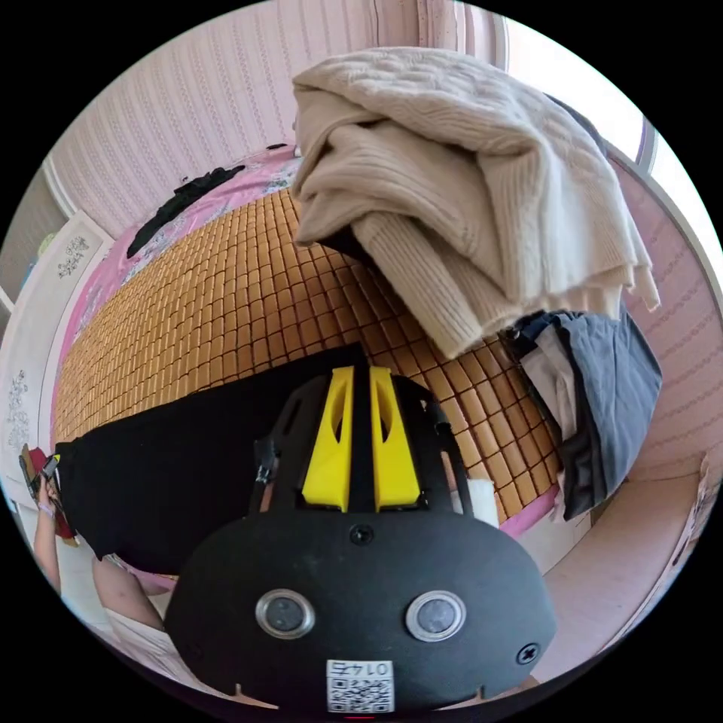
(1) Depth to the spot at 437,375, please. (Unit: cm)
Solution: 26.7 centimetres.
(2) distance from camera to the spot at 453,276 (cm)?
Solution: 9.0 centimetres.
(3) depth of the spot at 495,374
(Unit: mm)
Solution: 260 millimetres.
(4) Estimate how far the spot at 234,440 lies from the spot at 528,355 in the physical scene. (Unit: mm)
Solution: 406 millimetres.
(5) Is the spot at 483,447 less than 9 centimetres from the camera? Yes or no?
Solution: No.
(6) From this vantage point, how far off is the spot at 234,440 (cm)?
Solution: 24.1 centimetres.
